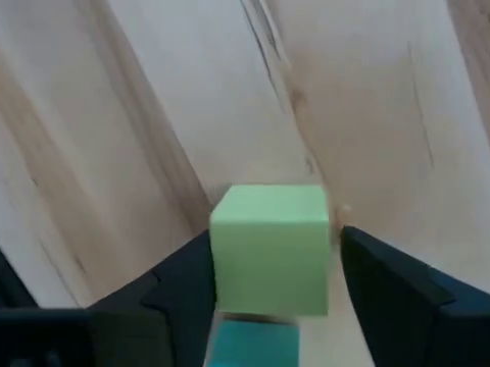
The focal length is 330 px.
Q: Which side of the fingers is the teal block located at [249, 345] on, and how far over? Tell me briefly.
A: Close to 12 mm left.
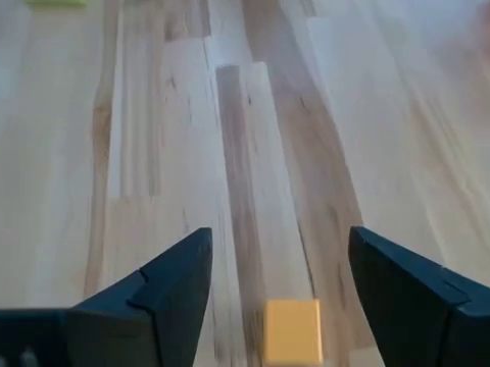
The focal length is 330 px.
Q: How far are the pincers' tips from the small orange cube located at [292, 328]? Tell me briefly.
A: Distance is 81 mm.
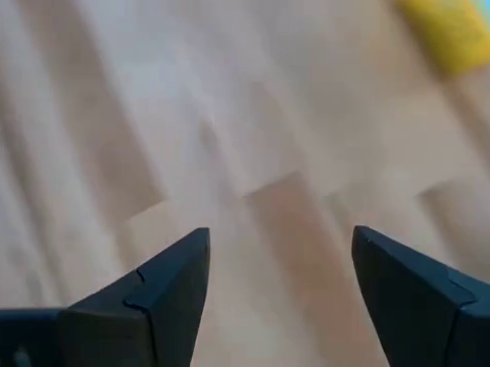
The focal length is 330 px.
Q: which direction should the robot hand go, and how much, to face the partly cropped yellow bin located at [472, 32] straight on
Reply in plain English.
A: Needs 100 mm right and 70 mm up to point at the partly cropped yellow bin located at [472, 32].
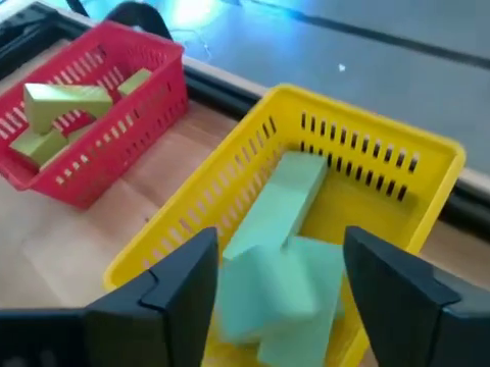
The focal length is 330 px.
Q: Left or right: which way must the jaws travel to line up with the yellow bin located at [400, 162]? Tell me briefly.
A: Hmm, right.
